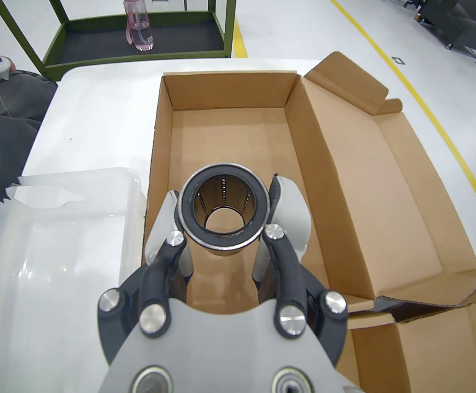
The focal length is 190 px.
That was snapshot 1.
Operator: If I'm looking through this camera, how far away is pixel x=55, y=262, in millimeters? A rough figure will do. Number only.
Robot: 220
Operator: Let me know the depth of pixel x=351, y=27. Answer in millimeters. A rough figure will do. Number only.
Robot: 1782
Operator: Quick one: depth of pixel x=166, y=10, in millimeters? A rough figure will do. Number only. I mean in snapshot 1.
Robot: 1251
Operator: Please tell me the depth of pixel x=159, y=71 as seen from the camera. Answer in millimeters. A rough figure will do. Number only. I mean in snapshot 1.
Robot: 366
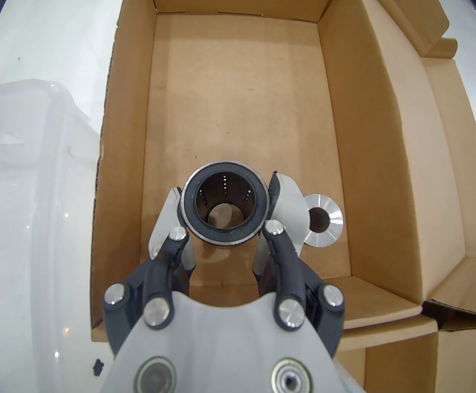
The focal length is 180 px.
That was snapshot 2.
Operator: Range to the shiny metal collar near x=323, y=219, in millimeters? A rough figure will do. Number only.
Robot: 131
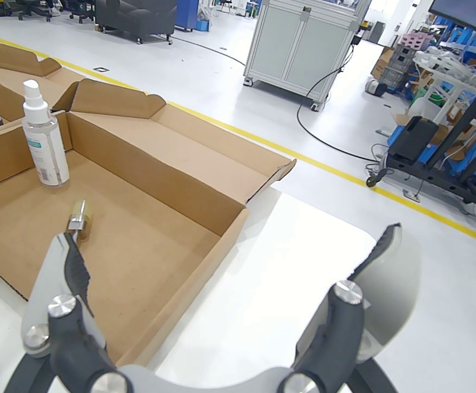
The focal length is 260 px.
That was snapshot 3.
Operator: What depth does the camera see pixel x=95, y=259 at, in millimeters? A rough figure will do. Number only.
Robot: 294
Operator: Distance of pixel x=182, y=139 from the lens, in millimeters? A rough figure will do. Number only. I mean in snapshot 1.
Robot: 300
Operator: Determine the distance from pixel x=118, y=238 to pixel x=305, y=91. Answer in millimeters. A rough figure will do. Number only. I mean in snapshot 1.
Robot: 335
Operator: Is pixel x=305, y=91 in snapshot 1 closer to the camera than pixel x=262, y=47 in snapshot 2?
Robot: Nope.
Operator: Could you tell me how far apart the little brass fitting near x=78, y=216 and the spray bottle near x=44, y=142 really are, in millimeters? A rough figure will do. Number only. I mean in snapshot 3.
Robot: 106
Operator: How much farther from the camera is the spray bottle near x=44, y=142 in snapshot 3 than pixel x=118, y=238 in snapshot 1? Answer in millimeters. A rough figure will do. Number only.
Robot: 76
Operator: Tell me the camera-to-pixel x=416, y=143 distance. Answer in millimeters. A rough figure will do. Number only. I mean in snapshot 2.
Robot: 133
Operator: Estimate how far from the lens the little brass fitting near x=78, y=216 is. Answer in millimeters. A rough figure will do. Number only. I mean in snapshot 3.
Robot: 309
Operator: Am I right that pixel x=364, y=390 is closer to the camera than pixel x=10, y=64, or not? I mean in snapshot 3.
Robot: Yep.
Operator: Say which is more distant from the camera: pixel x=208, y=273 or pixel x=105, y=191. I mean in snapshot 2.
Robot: pixel x=208, y=273
